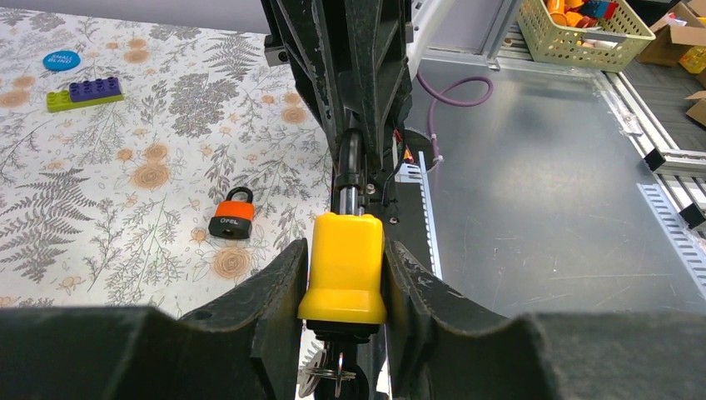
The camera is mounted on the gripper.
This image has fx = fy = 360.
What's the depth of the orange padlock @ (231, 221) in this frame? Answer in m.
Estimated at 0.406m.
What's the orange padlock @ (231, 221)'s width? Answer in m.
Around 0.043m, I'd say.
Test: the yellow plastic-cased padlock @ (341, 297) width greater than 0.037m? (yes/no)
no
